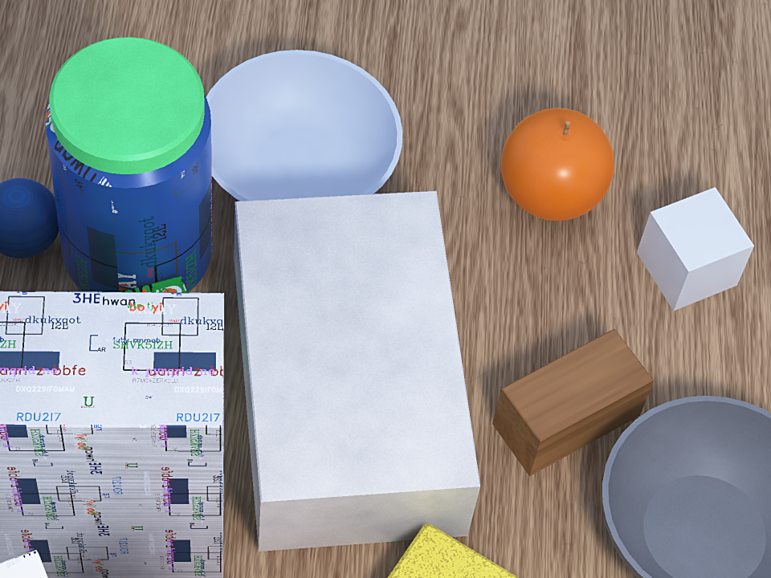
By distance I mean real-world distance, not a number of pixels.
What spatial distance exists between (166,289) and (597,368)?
0.224 m

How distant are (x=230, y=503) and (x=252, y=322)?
9.4 cm

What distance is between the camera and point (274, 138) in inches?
43.38

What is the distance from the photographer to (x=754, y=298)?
1074mm

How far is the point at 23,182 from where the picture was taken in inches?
40.61

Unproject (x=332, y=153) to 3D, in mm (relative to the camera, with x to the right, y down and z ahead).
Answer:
(-30, -76, 1099)

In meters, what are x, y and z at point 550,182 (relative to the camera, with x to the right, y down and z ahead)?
(0.088, -0.057, 1.048)

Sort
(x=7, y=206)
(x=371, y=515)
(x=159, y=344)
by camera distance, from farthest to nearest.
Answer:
(x=7, y=206), (x=371, y=515), (x=159, y=344)

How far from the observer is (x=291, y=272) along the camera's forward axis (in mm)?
992

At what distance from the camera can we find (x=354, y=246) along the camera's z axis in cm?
100.2

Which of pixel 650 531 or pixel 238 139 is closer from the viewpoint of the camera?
pixel 650 531

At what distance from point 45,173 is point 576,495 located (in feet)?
1.120

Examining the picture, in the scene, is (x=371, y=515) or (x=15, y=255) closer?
(x=371, y=515)

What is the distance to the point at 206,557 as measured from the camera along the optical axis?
91.0cm

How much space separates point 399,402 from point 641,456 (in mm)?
133

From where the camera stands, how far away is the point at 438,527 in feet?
3.199

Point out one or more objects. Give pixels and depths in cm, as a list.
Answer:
- cube (694, 248): 103.9 cm
- ball (26, 218): 102.2 cm

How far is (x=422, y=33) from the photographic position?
115.3 cm
